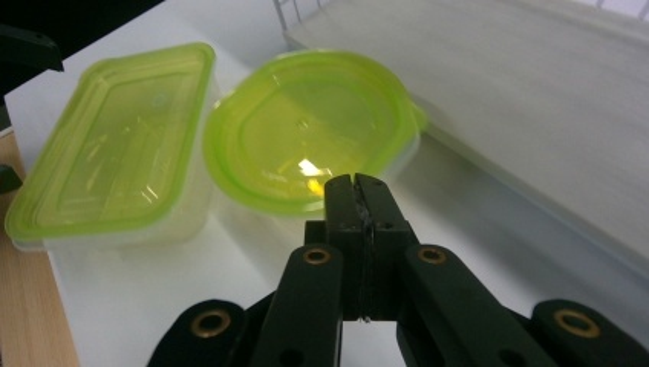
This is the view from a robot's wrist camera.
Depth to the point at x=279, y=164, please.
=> 6.9 in
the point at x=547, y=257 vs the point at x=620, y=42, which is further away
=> the point at x=620, y=42
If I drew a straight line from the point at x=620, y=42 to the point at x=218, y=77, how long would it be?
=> 11.7 in
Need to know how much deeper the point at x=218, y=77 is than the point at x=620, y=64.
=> 3.8 in
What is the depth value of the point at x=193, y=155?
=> 7.5 in
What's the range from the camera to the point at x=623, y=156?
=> 6.8 in
